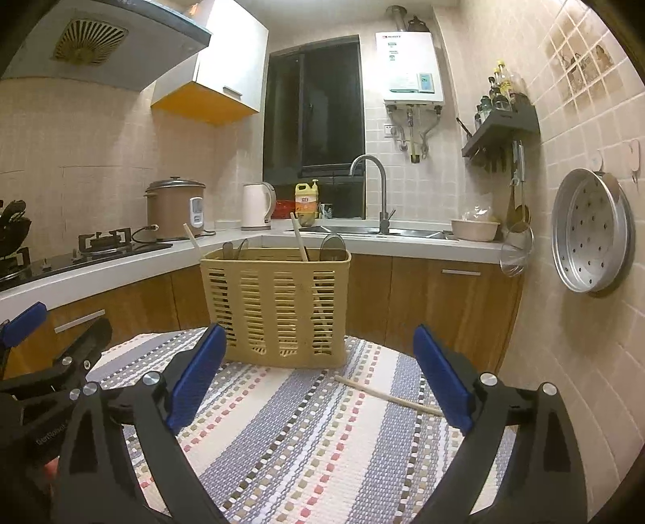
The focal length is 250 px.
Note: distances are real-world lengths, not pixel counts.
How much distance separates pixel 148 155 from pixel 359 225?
122.0 centimetres

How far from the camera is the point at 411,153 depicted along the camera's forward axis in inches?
48.57

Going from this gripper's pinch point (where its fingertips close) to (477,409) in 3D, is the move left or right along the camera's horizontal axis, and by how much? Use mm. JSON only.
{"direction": "right", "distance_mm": 48}

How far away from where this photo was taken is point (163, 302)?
57.2 centimetres

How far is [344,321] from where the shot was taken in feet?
0.967

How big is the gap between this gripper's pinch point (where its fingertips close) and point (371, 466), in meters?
0.152

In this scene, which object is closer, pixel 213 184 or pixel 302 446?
pixel 302 446

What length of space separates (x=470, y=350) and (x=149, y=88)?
1.918 m

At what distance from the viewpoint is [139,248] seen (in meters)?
0.606

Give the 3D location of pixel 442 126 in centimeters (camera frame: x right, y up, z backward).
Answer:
(69.1, 77.2, -114.1)

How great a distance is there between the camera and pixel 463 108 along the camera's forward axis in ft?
3.136

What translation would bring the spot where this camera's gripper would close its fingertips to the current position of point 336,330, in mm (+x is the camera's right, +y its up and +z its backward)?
(17, -47, -167)

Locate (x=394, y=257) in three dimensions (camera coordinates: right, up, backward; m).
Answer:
(0.253, 0.016, -0.828)

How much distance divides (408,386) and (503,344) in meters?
0.791

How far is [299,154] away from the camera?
1532mm

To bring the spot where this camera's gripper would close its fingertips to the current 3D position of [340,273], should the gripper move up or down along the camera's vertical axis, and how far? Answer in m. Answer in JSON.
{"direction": "up", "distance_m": 0.023}

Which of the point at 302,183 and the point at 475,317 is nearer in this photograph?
the point at 475,317

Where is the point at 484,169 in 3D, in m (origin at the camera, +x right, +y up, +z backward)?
(0.805, 0.455, -0.970)

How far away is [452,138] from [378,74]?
0.606 meters

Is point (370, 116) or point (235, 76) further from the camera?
point (370, 116)

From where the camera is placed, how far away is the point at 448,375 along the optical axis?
0.077 meters

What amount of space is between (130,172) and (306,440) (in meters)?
1.261

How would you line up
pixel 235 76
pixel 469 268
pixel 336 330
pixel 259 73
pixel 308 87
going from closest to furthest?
1. pixel 336 330
2. pixel 469 268
3. pixel 235 76
4. pixel 259 73
5. pixel 308 87

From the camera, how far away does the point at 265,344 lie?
30.4 centimetres

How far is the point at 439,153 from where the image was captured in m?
1.190

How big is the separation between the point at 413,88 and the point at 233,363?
1444 millimetres

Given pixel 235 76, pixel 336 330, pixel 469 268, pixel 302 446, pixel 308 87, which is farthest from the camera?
pixel 308 87
